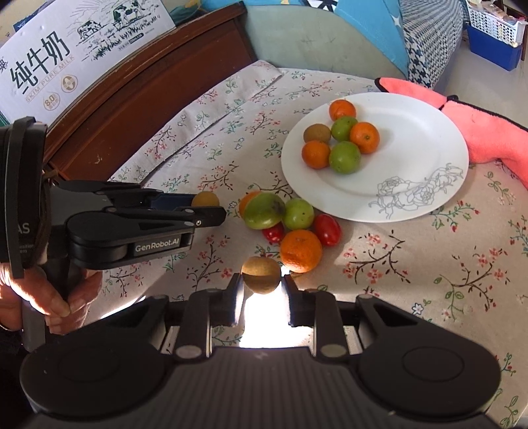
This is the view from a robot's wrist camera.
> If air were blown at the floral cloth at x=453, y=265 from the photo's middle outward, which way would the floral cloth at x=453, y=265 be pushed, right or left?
right
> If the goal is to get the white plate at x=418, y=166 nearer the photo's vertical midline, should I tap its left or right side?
right
